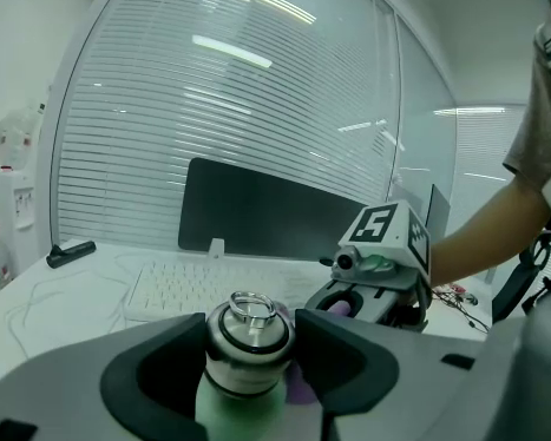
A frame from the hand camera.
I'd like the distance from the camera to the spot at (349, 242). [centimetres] around 20.9 centimeters
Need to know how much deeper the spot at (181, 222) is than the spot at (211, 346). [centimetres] around 33.5 centimeters
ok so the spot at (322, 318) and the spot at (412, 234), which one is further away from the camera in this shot the spot at (412, 234)
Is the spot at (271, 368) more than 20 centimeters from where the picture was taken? no
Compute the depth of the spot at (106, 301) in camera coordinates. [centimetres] around 18.8 centimeters
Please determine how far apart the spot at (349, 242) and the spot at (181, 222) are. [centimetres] around 38.3 centimeters
